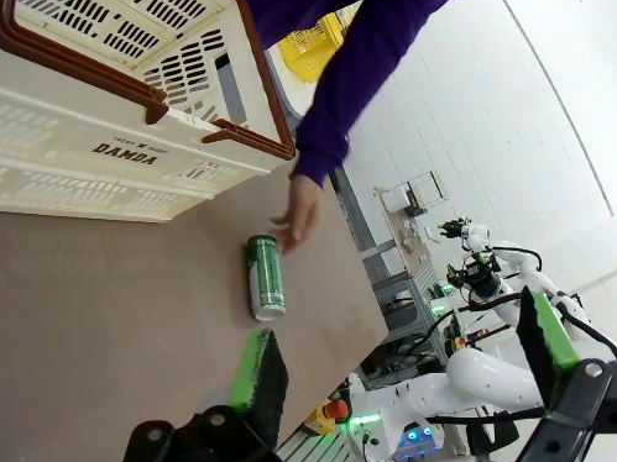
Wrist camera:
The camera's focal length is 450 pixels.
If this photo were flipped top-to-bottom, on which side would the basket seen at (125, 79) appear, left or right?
left
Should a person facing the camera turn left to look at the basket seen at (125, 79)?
no
